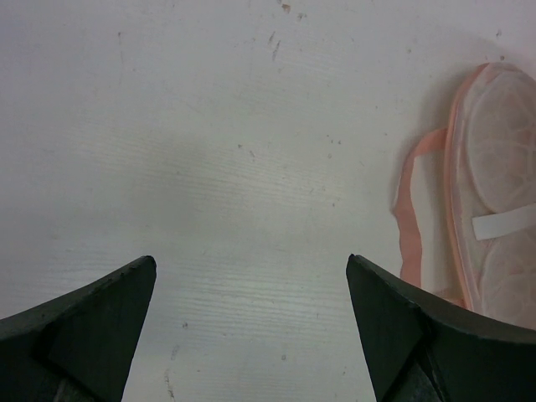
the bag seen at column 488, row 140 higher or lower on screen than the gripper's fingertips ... higher
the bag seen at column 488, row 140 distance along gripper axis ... 0.170 m
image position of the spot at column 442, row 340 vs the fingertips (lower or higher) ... lower
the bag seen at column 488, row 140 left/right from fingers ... right 0.216 m
